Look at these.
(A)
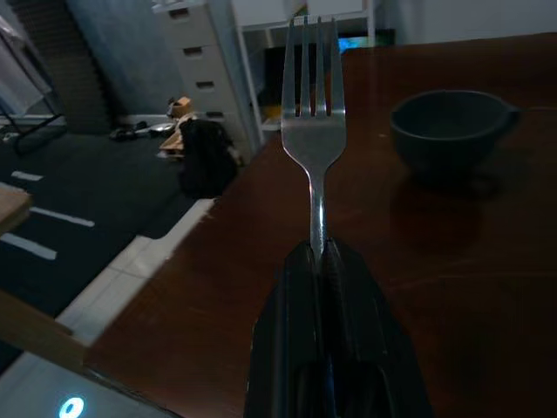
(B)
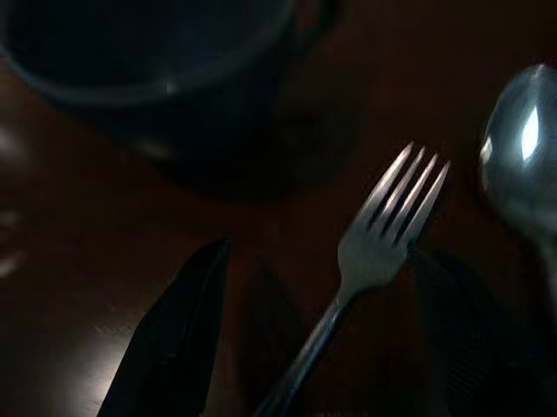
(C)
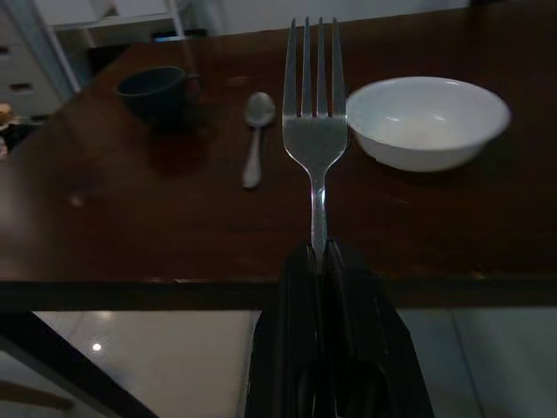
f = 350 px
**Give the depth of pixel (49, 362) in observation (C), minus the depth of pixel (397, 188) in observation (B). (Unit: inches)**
12.7

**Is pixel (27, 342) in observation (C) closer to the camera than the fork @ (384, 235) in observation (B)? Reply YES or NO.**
NO

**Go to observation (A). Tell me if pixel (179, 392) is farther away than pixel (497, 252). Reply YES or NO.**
NO

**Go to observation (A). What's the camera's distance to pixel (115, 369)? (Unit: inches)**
10.0

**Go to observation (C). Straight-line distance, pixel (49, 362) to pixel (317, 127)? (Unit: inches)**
20.4

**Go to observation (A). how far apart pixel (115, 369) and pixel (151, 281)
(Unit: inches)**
3.1

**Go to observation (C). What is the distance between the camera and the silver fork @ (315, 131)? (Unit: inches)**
5.2

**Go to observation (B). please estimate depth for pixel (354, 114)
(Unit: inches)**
6.1

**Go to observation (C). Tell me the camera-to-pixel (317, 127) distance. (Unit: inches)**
5.2

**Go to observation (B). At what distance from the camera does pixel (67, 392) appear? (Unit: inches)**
4.7

